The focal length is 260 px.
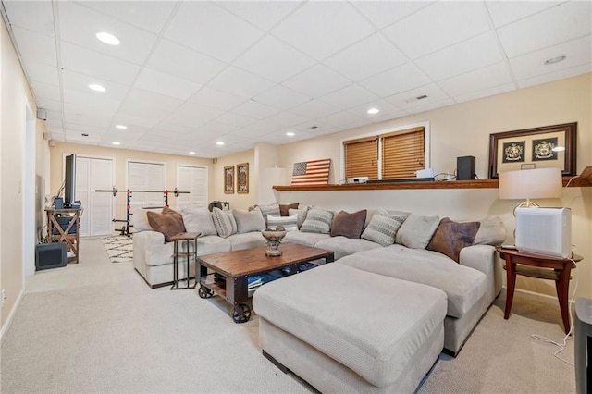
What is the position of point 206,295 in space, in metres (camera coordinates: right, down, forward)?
(-0.98, 1.08, 2.87)

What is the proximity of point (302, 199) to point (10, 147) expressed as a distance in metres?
4.44

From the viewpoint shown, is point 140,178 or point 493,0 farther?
point 140,178

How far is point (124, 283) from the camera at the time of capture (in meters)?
3.29

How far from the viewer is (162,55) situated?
2.44 metres

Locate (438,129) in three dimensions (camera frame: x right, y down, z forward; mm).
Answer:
(2098, -985, 3855)

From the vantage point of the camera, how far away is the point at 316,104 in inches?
147

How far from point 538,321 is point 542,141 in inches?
76.9

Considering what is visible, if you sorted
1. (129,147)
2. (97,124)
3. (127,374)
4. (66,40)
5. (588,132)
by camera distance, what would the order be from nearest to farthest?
(127,374) → (66,40) → (588,132) → (97,124) → (129,147)

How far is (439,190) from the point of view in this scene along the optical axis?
377cm

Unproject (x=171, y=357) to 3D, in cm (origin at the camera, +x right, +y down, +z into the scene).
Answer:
(-86, 110, 181)

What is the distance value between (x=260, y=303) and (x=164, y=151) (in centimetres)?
734

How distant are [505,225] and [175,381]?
3699 millimetres

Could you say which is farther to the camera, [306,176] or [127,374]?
[306,176]

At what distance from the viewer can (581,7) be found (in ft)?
5.96

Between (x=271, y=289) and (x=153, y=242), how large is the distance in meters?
2.22

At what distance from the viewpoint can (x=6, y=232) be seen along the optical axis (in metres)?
2.25

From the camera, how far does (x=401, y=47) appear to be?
230cm

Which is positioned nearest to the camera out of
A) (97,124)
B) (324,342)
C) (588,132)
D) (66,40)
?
(324,342)

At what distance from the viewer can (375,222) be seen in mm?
3707

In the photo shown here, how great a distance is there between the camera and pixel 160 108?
12.9ft

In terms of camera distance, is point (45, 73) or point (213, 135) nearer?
point (45, 73)

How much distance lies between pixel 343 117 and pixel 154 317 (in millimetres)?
3719
